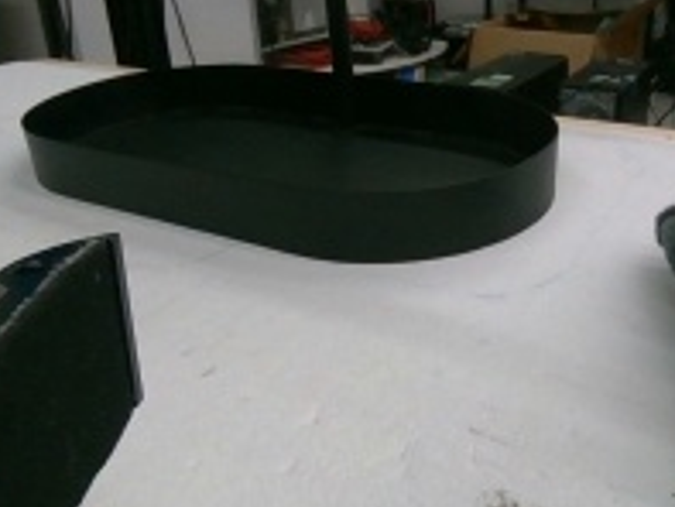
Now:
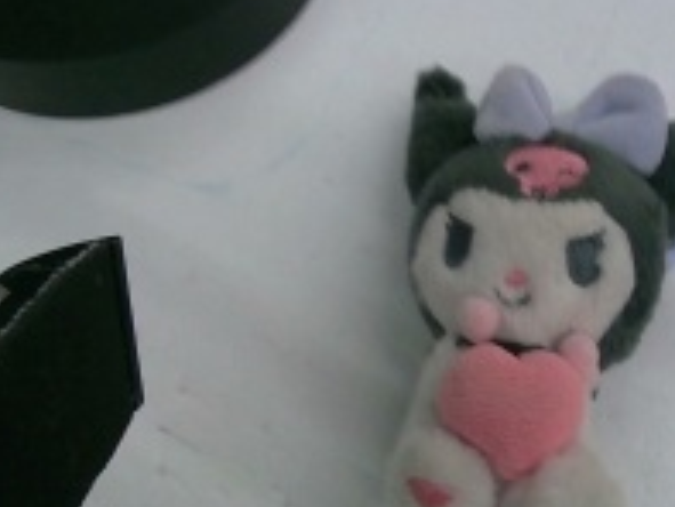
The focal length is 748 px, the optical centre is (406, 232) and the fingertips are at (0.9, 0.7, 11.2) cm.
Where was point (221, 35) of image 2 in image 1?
[493, 201]
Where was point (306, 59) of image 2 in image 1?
[551, 240]
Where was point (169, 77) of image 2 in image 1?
[442, 228]
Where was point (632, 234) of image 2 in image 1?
out of view
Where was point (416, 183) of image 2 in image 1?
out of view
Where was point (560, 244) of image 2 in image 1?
out of view
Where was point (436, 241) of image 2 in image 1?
out of view
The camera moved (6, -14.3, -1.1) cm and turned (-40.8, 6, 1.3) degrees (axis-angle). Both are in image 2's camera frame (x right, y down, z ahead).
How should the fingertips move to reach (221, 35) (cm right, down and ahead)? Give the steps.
Match in image 1: (493, 201)
Lens distortion: small
Corrected for the turn = (493, 201) rotated by (40.8, -6, -1.3) degrees = (419, -469)
Shift in y = -469 - 35 = -504 px
Pixels from centre = -469 - 232 = -701 px
Depth = (focal length * move down - pixels from centre * move ahead) / shift = (748 * (-14.3) - (-701) * (-1.1)) / (-504) = (-10696.4 - 771.1) / (-504) = -11467.5 / (-504) = 22.8 cm
Right of the camera = (x - centre x) * depth / focal length = (221 - 406) * 22.8 / 748 = -5.6 cm
Down from the camera = (y - centre y) * depth / focal length = (35 - 232) * 22.8 / 748 = -6.0 cm
From the fingertips = (right, down, depth) - fingertips = (-5.6, -6.0, 22.8) - (0.9, 0.7, 11.2) = (-6.5, -6.7, 11.6) cm
Would the fingertips close on that exact spot? no
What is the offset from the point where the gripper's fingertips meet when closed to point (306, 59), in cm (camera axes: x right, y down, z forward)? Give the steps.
Match in image 1: (551, 240)
Lens distortion: small
Corrected for the turn = (551, 240) rotated by (40.8, -6, -1.3) degrees = (492, -398)
Shift in y = -398 - 59 = -457 px
Pixels from centre = -398 - 232 = -630 px
Depth = (focal length * move down - pixels from centre * move ahead) / shift = (748 * (-14.3) - (-630) * (-1.1)) / (-457) = (-10696.4 - 693) / (-457) = -11389.4 / (-457) = 24.9 cm
Right of the camera = (x - centre x) * depth / focal length = (306 - 406) * 24.9 / 748 = -3.3 cm
Down from the camera = (y - centre y) * depth / focal length = (59 - 232) * 24.9 / 748 = -5.8 cm
From the fingertips = (right, down, depth) - fingertips = (-3.3, -5.8, 24.9) - (0.9, 0.7, 11.2) = (-4.2, -6.5, 13.7) cm
Would the fingertips close on that exact spot? no
